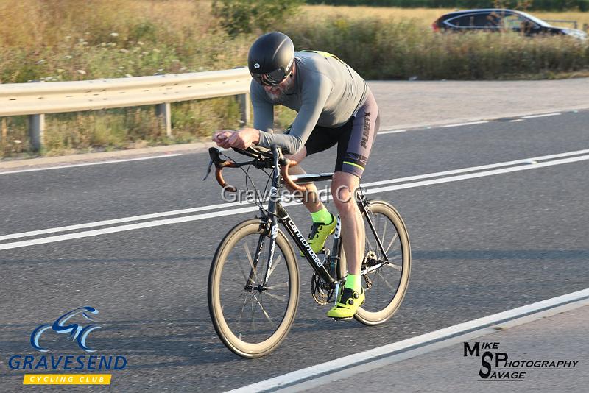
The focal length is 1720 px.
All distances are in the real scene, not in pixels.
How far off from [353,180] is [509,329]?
4.30 ft

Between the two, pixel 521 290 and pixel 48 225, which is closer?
pixel 521 290

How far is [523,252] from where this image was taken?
46.9 ft

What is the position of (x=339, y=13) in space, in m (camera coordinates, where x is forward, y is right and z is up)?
(57.56, 1.51, 6.11)

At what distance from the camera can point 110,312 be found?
36.8 feet

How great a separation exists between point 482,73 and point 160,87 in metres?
21.8

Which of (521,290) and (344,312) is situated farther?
(521,290)

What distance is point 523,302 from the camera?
11703 mm

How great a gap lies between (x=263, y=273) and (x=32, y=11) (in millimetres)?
25478

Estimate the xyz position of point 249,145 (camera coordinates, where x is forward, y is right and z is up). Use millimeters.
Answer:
(8812, -228, 262)

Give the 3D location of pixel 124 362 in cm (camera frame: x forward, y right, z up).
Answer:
(954, -94, -92)

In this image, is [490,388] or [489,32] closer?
[490,388]

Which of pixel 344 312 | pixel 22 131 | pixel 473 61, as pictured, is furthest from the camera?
pixel 473 61

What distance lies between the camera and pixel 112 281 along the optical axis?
12.5 m

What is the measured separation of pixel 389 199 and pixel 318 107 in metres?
8.43

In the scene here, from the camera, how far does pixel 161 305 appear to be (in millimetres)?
11531

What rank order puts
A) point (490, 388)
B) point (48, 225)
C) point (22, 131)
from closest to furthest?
point (490, 388), point (48, 225), point (22, 131)

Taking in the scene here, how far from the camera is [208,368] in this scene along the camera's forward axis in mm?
9422

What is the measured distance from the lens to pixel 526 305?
38.0ft

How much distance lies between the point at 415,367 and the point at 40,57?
65.7 feet

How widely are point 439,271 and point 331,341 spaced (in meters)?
3.00

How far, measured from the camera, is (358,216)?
34.8 ft

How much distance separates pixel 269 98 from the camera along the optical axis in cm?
1007
